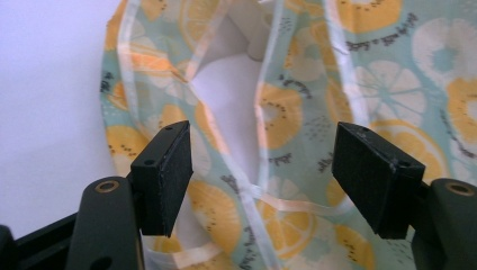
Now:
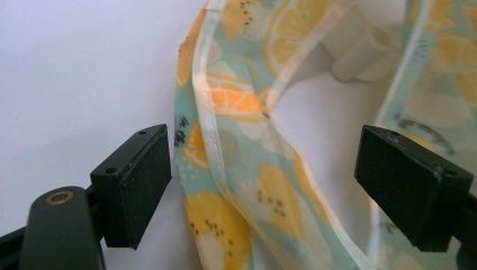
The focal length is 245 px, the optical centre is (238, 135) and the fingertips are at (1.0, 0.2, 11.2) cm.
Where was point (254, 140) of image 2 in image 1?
[161, 88]
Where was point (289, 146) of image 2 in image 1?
[195, 98]
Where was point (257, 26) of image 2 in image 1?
[171, 11]
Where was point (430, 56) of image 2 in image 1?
[294, 30]
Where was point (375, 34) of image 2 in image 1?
[266, 19]
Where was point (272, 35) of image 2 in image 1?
[184, 18]
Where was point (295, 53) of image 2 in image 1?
[205, 32]
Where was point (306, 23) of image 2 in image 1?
[208, 8]
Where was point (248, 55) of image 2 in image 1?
[168, 34]
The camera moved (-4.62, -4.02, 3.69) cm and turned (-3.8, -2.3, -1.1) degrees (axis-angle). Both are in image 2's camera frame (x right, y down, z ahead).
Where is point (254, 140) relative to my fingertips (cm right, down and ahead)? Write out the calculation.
In image 1: (161, 88)
Lens distortion: small
Without the rotation = (161, 88) rotated by (3.8, 2.3, 1.1) degrees = (172, 70)
Parallax in x = 172 − 254 = -82 px
Pixels from centre = 172 − 238 = -66 px
Depth = (focal length × move right − pixels from centre × move ahead) ÷ parallax = (245 × (-4.62) − (-66) × 3.69) ÷ (-82) = (-1131.9 − (-243.54)) ÷ (-82) = -888.36 ÷ (-82) = 10.8 cm
Right of the camera = (x − centre x) × depth ÷ focal length = (254 − 238) × 10.8 ÷ 245 = 0.7 cm
Down from the camera = (y − centre y) × depth ÷ focal length = (140 − 135) × 10.8 ÷ 245 = 0.2 cm
From the fingertips = (right, down, depth) − fingertips = (0.7, 0.2, 10.8) − (1.0, 0.2, 11.2) = (-0.3, 0.0, -0.4) cm
Between the fingers? yes
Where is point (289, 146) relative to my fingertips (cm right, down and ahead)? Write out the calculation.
In image 1: (195, 98)
Lens distortion: small
Without the rotation = (195, 98) rotated by (3.8, 2.3, 1.1) degrees = (205, 81)
Parallax in x = 205 − 289 = -84 px
Pixels from centre = 205 − 238 = -33 px
Depth = (focal length × move right − pixels from centre × move ahead) ÷ parallax = (245 × (-4.62) − (-33) × 3.69) ÷ (-84) = (-1131.9 − (-121.77)) ÷ (-84) = -1010.13 ÷ (-84) = 12.0 cm
Right of the camera = (x − centre x) × depth ÷ focal length = (289 − 238) × 12.0 ÷ 245 = 2.5 cm
Down from the camera = (y − centre y) × depth ÷ focal length = (146 − 135) × 12.0 ÷ 245 = 0.5 cm
From the fingertips = (right, down, depth) − fingertips = (2.5, 0.5, 12.0) − (1.0, 0.2, 11.2) = (1.5, 0.3, 0.8) cm
Between the fingers? maybe
